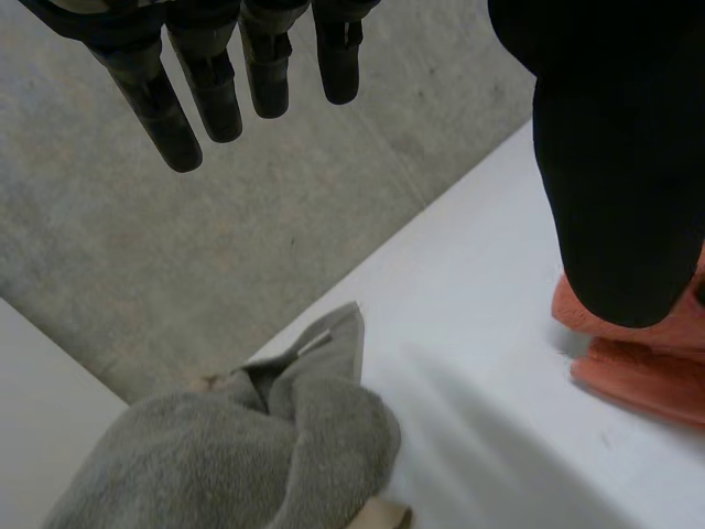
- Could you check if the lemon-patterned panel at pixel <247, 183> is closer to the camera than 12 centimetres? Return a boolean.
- I don't see a lemon-patterned panel.
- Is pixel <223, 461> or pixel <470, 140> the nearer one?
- The closer one is pixel <223, 461>.
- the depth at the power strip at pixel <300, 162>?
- I don't see the power strip anywhere in the frame.
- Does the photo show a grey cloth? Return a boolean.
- true
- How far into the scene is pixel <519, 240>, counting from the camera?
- It's roughly 43.3 centimetres from the lens.
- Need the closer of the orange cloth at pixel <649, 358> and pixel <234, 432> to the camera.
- It's the orange cloth at pixel <649, 358>.
